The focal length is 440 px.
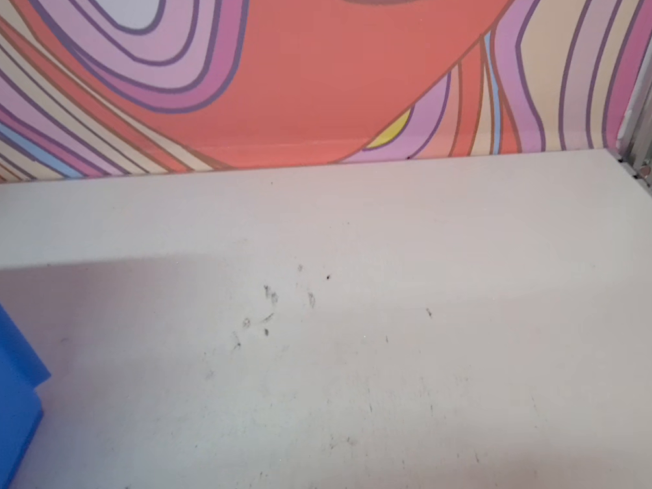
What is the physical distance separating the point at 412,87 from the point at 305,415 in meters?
0.299

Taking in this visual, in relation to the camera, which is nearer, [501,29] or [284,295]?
[284,295]

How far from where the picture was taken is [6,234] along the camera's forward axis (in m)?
0.367

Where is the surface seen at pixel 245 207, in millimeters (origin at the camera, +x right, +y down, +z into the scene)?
(-60, -25, 367)

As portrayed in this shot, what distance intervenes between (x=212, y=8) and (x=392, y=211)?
0.207m

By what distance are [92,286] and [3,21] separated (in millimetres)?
226

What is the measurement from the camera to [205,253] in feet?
1.067

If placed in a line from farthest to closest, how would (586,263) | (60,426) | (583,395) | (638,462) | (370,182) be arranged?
(370,182)
(586,263)
(60,426)
(583,395)
(638,462)

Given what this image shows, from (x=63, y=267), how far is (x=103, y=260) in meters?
0.024

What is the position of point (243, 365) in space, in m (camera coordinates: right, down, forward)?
(-0.043, 0.063, 0.244)

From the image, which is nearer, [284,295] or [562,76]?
[284,295]

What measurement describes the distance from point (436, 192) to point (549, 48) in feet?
0.550

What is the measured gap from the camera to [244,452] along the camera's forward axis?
0.204m

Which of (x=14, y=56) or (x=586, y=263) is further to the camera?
(x=14, y=56)

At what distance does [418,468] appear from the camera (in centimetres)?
18.5

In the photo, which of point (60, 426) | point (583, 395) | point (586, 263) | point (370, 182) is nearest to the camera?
point (583, 395)

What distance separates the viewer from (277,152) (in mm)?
445

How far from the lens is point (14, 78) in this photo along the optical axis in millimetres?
425

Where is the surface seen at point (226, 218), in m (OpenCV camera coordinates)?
(-0.072, -0.016, 0.356)

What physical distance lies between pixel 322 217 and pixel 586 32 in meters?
0.282

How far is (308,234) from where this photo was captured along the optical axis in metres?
0.331

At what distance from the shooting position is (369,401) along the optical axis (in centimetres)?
21.5

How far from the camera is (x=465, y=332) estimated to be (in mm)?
241
